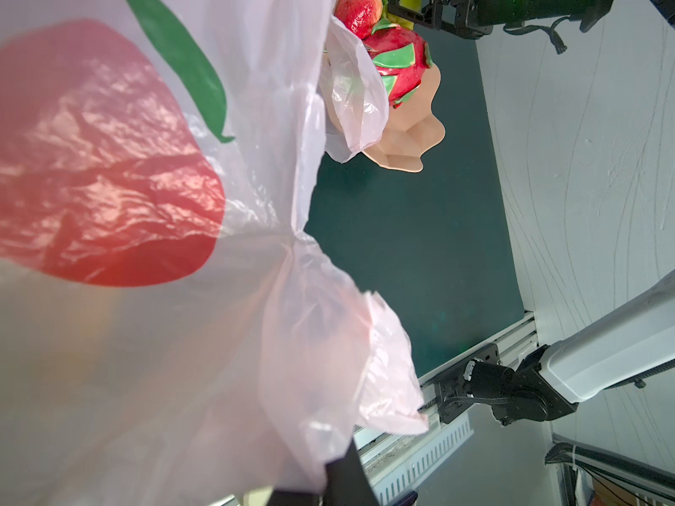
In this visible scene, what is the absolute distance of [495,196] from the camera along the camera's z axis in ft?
2.16

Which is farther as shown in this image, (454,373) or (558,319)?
(558,319)

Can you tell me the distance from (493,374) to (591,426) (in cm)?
40.0

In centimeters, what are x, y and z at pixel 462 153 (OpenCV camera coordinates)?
(25.0, -18.8, 58.6)

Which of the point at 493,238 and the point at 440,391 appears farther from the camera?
the point at 493,238

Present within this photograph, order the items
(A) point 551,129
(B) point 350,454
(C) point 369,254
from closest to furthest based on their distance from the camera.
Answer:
(B) point 350,454 < (C) point 369,254 < (A) point 551,129

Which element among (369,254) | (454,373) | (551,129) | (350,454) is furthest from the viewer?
(551,129)

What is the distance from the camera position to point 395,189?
1.469 ft

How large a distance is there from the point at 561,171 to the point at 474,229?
230mm

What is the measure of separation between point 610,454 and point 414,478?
531 mm

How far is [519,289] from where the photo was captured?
713 millimetres

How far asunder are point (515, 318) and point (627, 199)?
0.29 m

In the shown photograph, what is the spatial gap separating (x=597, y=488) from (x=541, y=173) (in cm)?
66.2

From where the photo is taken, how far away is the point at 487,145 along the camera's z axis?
0.66 meters

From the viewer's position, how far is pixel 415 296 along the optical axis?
1.491ft

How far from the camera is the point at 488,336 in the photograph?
57.7 centimetres

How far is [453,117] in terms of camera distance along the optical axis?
58.0 centimetres

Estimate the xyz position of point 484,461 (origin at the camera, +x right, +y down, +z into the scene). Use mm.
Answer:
(258, 344, 524)

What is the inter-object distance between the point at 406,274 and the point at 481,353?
9.12 inches

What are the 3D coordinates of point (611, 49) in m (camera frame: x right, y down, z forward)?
(0.499, -0.349, 0.543)

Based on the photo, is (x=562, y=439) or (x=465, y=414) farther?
(x=562, y=439)

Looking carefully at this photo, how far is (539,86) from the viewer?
625 millimetres

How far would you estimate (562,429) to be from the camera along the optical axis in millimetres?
704
